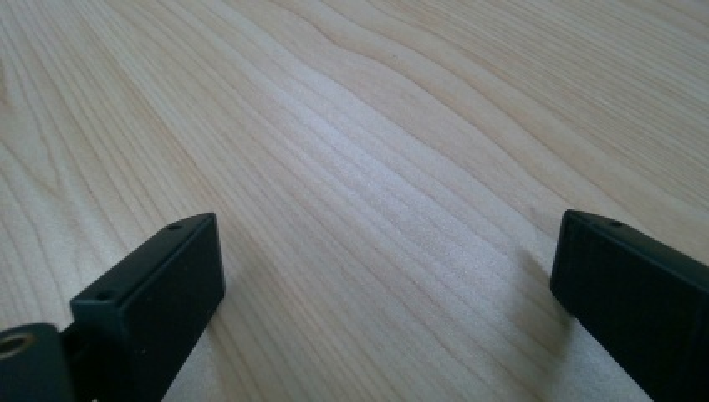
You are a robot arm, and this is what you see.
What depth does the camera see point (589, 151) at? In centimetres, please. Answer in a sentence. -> Relative to the camera, point (589, 151) sits at a depth of 11.9 centimeters.
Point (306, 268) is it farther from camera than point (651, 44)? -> no
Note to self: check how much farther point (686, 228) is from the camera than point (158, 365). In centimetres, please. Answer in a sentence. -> How much farther point (686, 228) is than point (158, 365) from the camera: 4.6 centimeters.
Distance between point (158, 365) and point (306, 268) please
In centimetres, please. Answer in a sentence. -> The distance of point (158, 365) from point (306, 268) is about 4.6 centimeters.
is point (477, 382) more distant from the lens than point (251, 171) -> no
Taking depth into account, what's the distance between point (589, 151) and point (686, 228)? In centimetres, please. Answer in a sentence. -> A straight line from point (589, 151) to point (686, 228) would be 3.4 centimeters long.
